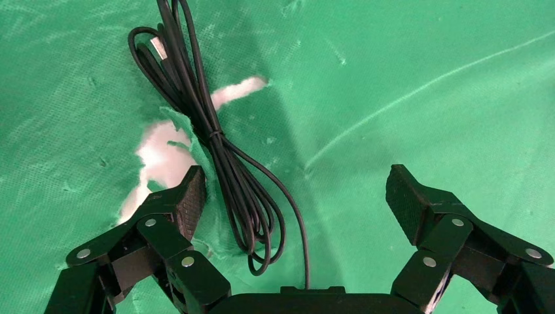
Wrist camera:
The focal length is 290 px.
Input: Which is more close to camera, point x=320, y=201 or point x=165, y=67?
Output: point x=165, y=67
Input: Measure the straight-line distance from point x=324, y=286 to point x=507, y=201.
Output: 14.6cm
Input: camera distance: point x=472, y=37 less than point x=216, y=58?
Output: nope
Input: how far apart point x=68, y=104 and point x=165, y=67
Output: 5.1cm
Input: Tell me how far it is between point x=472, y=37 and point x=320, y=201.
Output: 14.0cm
